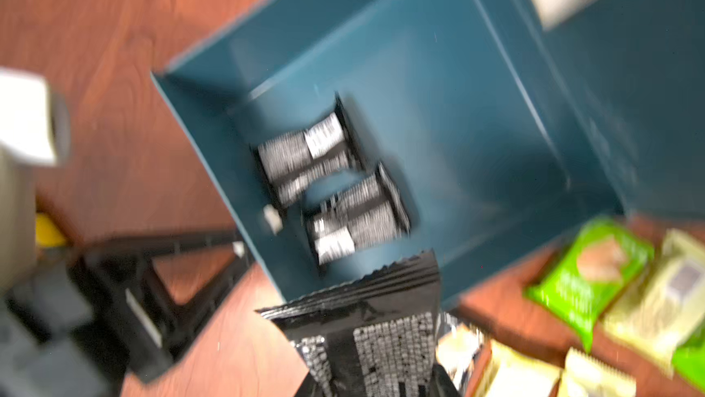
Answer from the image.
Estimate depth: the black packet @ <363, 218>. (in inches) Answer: 7.6 inches
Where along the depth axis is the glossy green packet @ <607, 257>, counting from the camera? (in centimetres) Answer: 18.6 centimetres
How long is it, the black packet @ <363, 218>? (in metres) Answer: 0.070 metres
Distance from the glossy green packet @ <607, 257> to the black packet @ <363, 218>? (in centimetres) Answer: 16.9 centimetres
